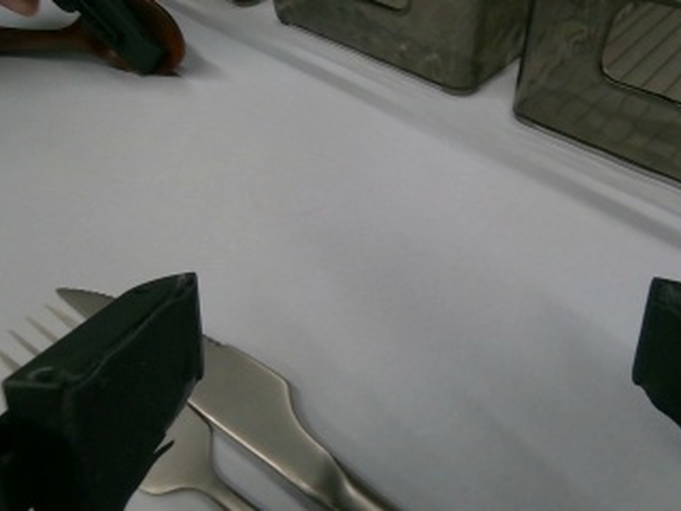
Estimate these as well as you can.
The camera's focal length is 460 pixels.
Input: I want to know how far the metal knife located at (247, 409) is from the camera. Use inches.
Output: 5.2
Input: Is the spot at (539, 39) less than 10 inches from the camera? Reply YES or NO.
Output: YES.
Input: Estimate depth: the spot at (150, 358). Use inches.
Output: 2.7
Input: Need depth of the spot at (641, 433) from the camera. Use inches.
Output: 4.6
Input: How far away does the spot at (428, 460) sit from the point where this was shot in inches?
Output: 4.7
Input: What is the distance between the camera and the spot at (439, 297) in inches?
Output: 5.9
